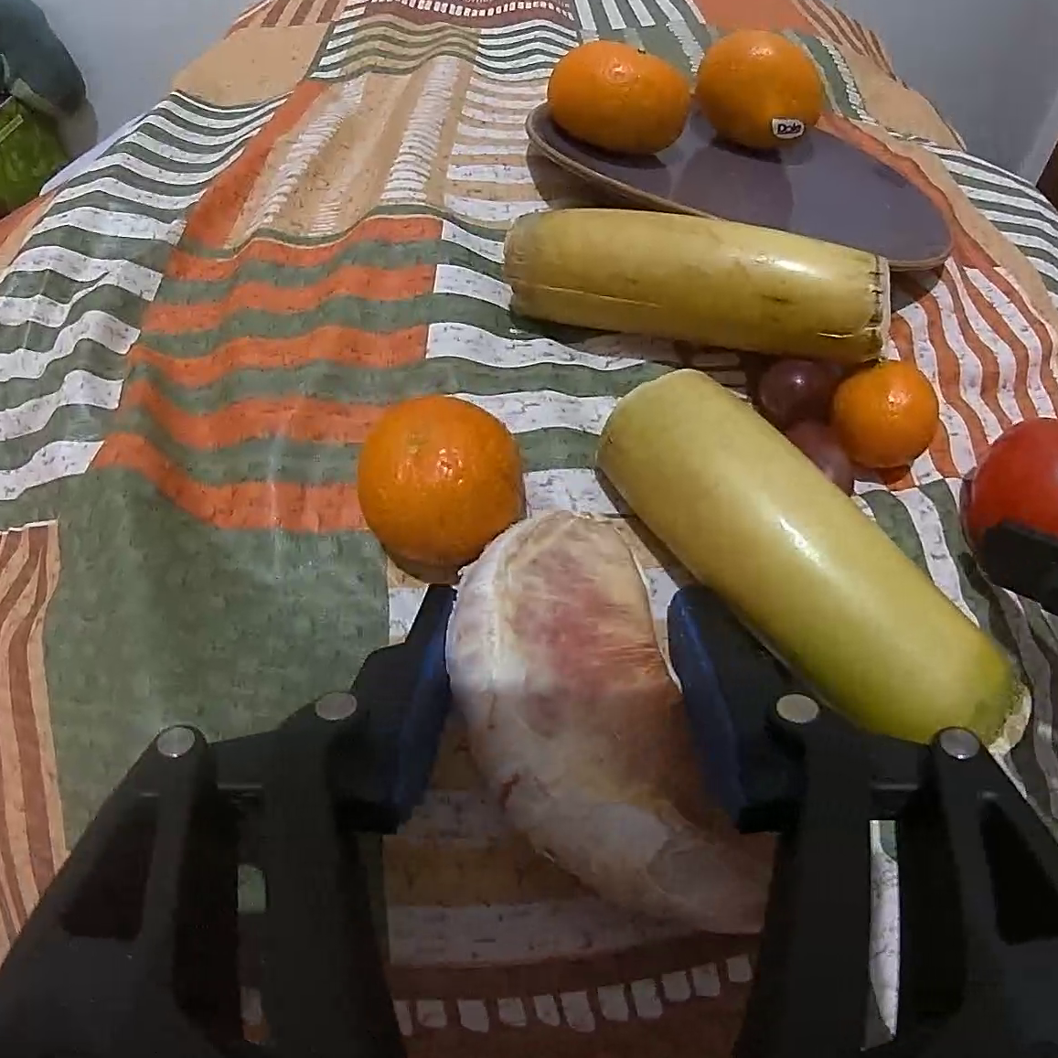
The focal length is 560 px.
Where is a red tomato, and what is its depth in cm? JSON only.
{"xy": [1043, 474], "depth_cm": 11.2}
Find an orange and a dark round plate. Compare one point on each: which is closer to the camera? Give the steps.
Orange: at (439, 469), depth ≈ 11.0 cm
Dark round plate: at (825, 188), depth ≈ 22.6 cm
Depths: 11.0 < 22.6
Closer: orange
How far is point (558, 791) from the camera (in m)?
0.082
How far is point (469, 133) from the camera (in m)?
0.227
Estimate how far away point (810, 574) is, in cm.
9.9
